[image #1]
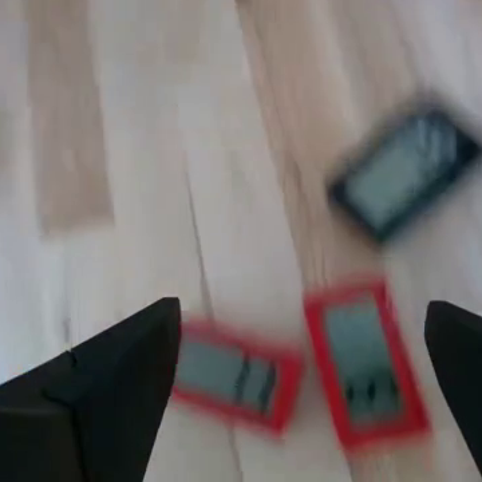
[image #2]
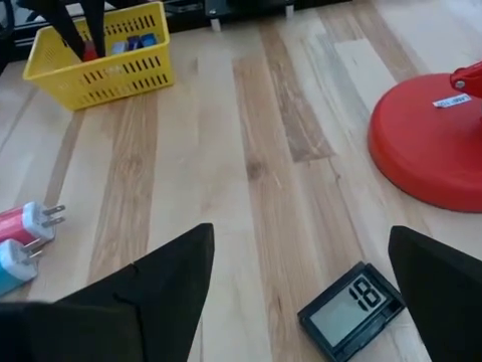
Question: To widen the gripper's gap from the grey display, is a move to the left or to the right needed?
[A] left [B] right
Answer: [A]

